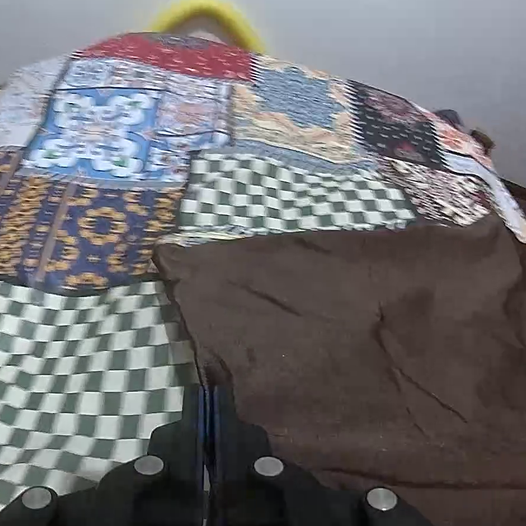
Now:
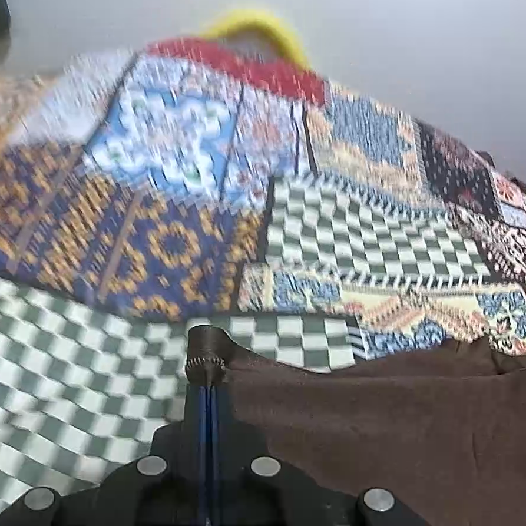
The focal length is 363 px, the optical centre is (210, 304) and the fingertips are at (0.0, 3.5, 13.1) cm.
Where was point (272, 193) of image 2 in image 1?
[191, 168]
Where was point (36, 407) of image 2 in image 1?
out of view
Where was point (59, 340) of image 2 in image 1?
[6, 317]
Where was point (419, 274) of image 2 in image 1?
[334, 225]
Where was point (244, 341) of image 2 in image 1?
[153, 299]
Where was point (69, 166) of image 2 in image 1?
[11, 169]
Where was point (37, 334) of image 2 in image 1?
out of view
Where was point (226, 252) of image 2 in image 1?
[146, 226]
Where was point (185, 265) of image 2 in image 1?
[111, 242]
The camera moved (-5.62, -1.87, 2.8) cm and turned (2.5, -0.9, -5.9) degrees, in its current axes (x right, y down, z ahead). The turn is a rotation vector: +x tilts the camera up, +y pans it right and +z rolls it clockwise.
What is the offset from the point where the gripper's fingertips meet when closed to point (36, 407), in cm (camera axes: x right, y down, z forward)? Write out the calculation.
Match in image 1: out of view, so can't triangulate
Depth ≈ 19.5 cm
Right of the camera ≈ -10.5 cm
Down from the camera ≈ 6.2 cm
From the fingertips = (right, down, depth) - fingertips = (-10.5, 6.2, 19.5) - (0.0, 3.5, 13.1) = (-10.5, 2.7, 6.4) cm
Is that point where the fingertips would close? no
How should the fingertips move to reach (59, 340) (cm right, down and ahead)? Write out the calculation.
Match in image 1: (6, 317)
Lens distortion: too large to triangulate
Depth ≈ 22.6 cm
Right of the camera ≈ -10.0 cm
Down from the camera ≈ 2.4 cm
From the fingertips = (right, down, depth) - fingertips = (-10.0, 2.4, 22.6) - (0.0, 3.5, 13.1) = (-10.0, -1.1, 9.5) cm
Is that point where the fingertips would close? no
